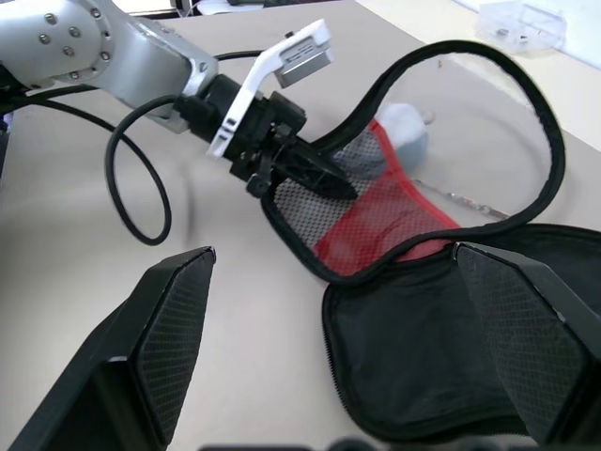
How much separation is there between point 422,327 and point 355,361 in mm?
49

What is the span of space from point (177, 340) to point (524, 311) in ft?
0.229

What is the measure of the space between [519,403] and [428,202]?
0.242 meters

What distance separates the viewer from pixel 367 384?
213 mm

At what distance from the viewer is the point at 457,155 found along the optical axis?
36.2 centimetres

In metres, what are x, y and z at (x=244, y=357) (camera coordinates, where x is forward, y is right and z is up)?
(0.235, -0.032, -0.084)

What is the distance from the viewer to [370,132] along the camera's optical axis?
311mm

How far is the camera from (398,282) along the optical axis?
25.8cm

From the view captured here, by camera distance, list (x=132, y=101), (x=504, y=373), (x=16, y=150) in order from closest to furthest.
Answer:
(x=504, y=373) → (x=132, y=101) → (x=16, y=150)

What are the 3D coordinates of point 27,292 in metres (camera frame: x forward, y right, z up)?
(0.263, -0.192, -0.048)

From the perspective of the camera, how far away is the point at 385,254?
26.7 centimetres

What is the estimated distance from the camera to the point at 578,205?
1.051 feet

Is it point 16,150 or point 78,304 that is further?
point 16,150

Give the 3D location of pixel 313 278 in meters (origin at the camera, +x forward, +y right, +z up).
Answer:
(0.275, 0.013, -0.039)

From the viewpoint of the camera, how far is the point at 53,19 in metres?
0.203

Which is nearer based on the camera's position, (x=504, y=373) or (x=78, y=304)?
(x=504, y=373)

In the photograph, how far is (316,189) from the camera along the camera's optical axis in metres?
0.275

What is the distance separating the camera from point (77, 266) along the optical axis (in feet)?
0.899

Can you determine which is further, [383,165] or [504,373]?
[383,165]

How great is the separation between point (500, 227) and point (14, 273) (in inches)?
14.32

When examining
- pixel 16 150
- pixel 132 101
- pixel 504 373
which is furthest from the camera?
pixel 16 150

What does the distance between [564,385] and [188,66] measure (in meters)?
0.250
